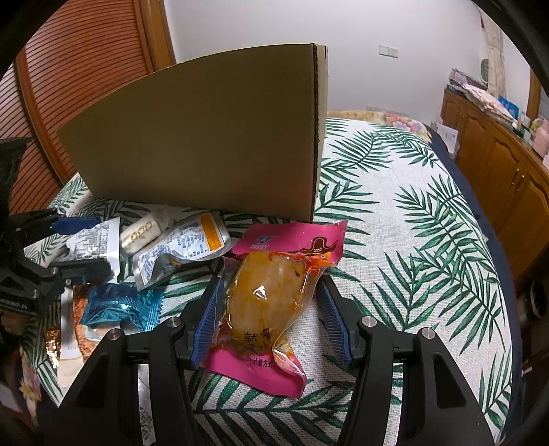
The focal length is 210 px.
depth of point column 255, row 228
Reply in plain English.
The camera sees point column 255, row 228 at a depth of 0.154 m.

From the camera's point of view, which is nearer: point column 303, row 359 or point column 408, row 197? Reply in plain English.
Comparing point column 303, row 359 with point column 408, row 197, the nearer to the camera is point column 303, row 359.

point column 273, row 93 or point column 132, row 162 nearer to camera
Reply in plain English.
In the depth comparison of point column 273, row 93 and point column 132, row 162, the closer one is point column 273, row 93.

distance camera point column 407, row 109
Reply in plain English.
The distance from the camera to point column 407, row 109 is 1.415 m.

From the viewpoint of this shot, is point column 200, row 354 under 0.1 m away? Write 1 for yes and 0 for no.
1

